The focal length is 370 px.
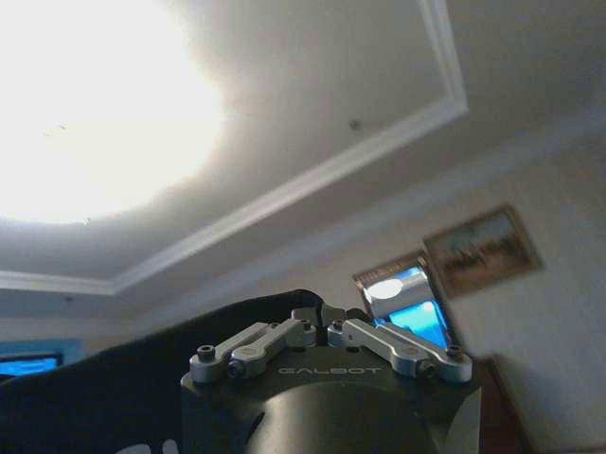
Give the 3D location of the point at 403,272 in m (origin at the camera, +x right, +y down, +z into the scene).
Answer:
(0.884, 0.363, 3.107)

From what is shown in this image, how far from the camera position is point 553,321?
2562 millimetres

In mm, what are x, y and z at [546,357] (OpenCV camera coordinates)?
(1718, 883, 2539)

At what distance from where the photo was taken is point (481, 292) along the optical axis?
2.834 m

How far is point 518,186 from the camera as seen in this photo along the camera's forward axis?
282.9 cm

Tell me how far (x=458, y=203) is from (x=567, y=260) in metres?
0.843

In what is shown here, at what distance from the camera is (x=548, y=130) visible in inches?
107.78

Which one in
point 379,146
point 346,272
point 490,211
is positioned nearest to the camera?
point 379,146

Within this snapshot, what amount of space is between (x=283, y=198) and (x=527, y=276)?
1.883m

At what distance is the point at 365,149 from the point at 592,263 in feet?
5.714

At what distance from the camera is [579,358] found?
8.026 feet

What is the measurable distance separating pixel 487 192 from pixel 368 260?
1.100 metres

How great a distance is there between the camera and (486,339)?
9.032 ft

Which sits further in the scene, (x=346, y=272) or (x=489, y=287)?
(x=346, y=272)

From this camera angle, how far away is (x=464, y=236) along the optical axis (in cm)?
293.6

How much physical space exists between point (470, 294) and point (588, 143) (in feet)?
4.526

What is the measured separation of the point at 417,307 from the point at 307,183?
1.372 meters

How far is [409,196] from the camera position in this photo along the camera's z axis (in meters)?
3.141

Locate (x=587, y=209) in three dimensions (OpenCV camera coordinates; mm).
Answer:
(2037, -143, 2585)

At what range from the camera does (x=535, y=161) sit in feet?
9.195

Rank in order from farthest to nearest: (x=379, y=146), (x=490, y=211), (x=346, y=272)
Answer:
(x=346, y=272)
(x=490, y=211)
(x=379, y=146)

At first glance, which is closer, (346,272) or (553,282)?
(553,282)
